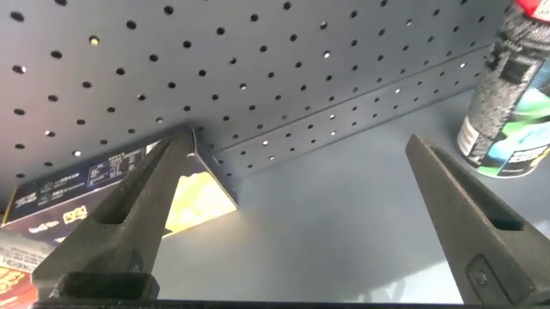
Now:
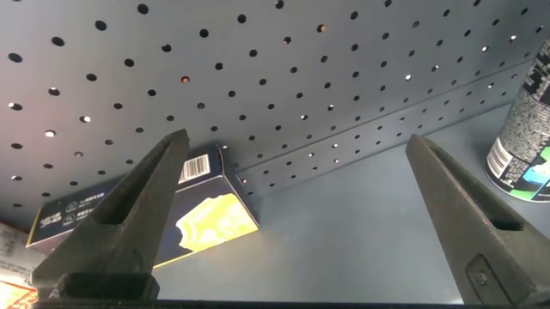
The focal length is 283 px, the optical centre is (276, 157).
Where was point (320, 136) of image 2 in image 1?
[296, 117]
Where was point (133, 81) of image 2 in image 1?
[100, 59]
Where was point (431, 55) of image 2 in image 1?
[402, 34]
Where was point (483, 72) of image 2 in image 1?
[454, 52]
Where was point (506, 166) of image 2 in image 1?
[473, 143]
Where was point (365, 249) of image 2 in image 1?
[339, 226]
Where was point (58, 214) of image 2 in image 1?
[33, 194]
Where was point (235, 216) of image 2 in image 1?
[211, 196]
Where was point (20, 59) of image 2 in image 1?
out of view
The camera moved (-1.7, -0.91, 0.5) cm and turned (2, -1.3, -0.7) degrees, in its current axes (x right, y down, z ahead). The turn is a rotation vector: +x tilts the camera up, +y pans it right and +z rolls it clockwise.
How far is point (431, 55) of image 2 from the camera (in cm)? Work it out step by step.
Same point in image 1: (402, 34)
Lens distortion: small
Corrected for the turn = (402, 34) rotated by (-2, 1.3, 0.7) degrees = (409, 46)
Shift in x = 409 − 431 = -22 px
Pixels from centre = 409 − 276 = 133 px
Depth = (focal length × move right − pixels from centre × move ahead) / shift = (283 × (-1.7) − 133 × 0.5) / (-22) = (-481.1 − 66.5) / (-22) = -547.6 / (-22) = 24.9 cm
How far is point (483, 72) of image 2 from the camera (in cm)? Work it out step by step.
Same point in image 1: (454, 52)
Lens distortion: small
Corrected for the turn = (454, 52) rotated by (-2, 1.3, 0.7) degrees = (462, 64)
Shift in x = 462 − 483 = -21 px
Pixels from centre = 462 − 276 = 186 px
Depth = (focal length × move right − pixels from centre × move ahead) / shift = (283 × (-1.7) − 186 × 0.5) / (-21) = (-481.1 − 93) / (-21) = -574.1 / (-21) = 27.3 cm
